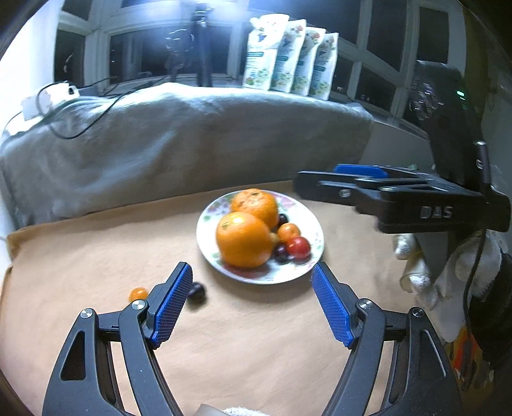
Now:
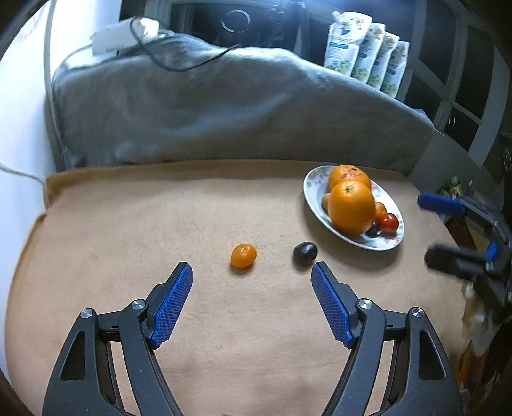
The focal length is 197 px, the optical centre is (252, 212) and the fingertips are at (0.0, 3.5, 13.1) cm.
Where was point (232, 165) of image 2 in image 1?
[142, 209]
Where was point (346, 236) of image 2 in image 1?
[237, 273]
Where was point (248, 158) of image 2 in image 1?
[153, 199]
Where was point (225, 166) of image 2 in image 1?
[136, 211]
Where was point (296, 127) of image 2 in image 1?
[190, 162]
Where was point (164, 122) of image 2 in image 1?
[78, 180]
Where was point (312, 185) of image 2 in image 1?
[212, 218]
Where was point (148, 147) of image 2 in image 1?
[72, 203]
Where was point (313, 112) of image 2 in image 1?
[205, 141]
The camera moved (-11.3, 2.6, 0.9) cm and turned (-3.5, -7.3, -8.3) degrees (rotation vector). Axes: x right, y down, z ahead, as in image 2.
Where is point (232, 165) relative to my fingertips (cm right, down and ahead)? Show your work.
Same point in image 1: (142, 209)
Lens distortion: too large to triangulate
Depth ≈ 30.4 cm
Right of the camera = (x - centre x) · depth / focal length = (232 - 252) · 30.4 / 197 = -3.1 cm
Down from the camera = (y - centre y) · depth / focal length = (165 - 212) · 30.4 / 197 = -7.3 cm
From the fingertips = (right, down, depth) - fingertips = (-3.1, -7.3, 30.4) - (0.0, 3.5, 13.1) = (-3.1, -10.8, 17.3) cm
Between the fingers? no
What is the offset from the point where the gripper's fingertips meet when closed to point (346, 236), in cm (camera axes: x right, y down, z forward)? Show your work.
Same point in image 1: (237, 273)
Lens distortion: too large to triangulate
Depth ≈ 22.4 cm
Right of the camera ≈ 11.8 cm
Down from the camera ≈ 3.0 cm
From the fingertips = (right, down, depth) - fingertips = (11.8, 3.0, 22.4) - (0.0, 3.5, 13.1) = (11.8, -0.5, 9.3) cm
Between the fingers? no
